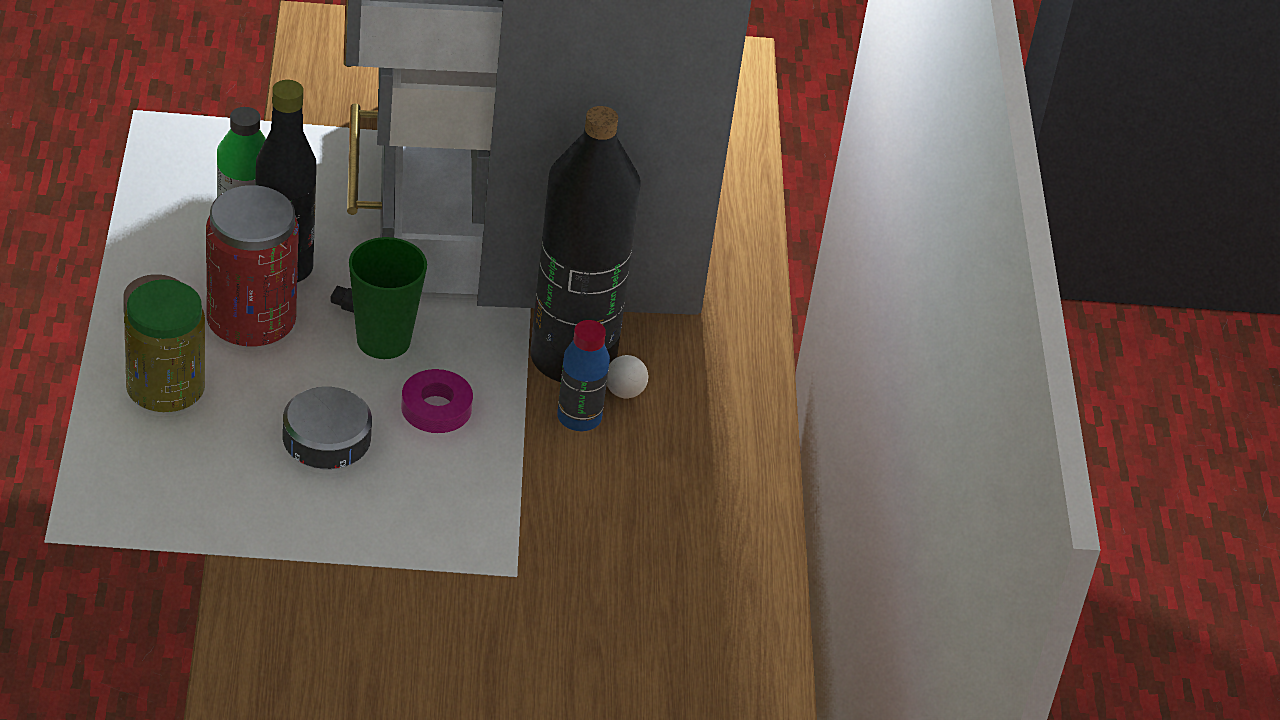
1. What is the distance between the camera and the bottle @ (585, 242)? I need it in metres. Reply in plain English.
The bottle @ (585, 242) sits about 2.79 m away.
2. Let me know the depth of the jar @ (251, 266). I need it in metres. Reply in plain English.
The depth is 2.83 m.
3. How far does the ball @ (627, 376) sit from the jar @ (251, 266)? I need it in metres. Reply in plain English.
About 0.38 m apart.
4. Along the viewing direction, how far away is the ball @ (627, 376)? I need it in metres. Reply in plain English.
Roughly 2.89 m.
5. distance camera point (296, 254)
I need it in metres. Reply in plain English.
Maybe 2.87 m.
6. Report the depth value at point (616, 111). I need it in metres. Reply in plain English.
Depth: 2.82 m.
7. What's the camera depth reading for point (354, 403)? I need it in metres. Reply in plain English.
That's 2.82 m.
